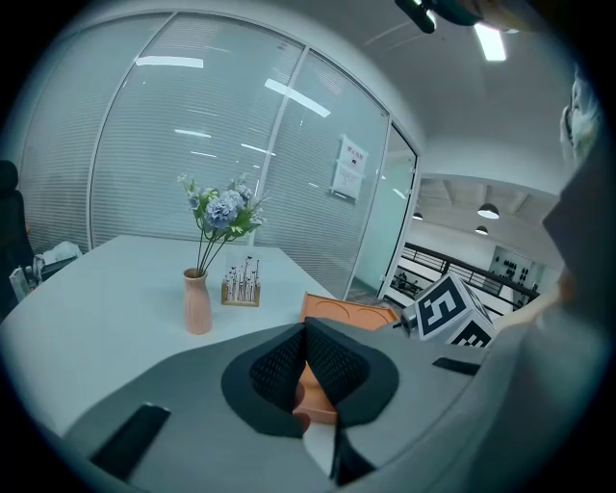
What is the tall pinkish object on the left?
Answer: It is a vase holding blue flowers.
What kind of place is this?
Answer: An office with glass partitions
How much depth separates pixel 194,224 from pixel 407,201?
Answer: By about 119.4 cm.
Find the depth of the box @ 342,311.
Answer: It's 33.7 cm away.
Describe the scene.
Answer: A gripper with dark, textured fingers reaches over a white table in a room with glass partitions and blinds. On the table are a vase of blue flowers, a small decorative stand and an orange tray-like object. A cube with black-and-white marker patterns is visible on the right.
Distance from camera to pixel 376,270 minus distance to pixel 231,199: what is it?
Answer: Something like 183.6 cm.
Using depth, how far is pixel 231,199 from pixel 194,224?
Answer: About 74.3 cm apart.
